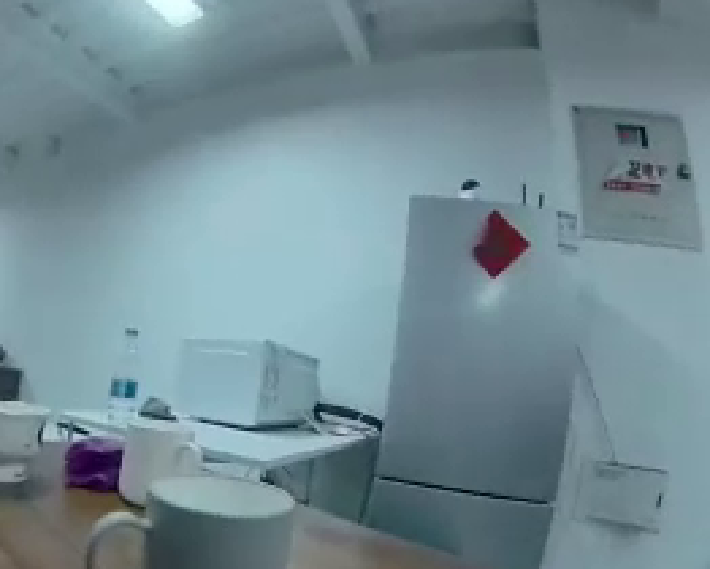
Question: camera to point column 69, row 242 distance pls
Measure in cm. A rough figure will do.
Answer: Its depth is about 231 centimetres.

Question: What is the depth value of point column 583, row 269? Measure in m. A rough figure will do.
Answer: About 1.39 metres from the camera.

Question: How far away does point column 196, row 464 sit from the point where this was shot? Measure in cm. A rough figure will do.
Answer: Maybe 38 centimetres.

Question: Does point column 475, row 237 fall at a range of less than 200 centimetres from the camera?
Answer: Yes

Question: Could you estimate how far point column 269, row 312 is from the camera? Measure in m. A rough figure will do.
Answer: About 1.82 metres from the camera.

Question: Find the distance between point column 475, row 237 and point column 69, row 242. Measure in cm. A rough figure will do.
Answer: The distance is about 245 centimetres.

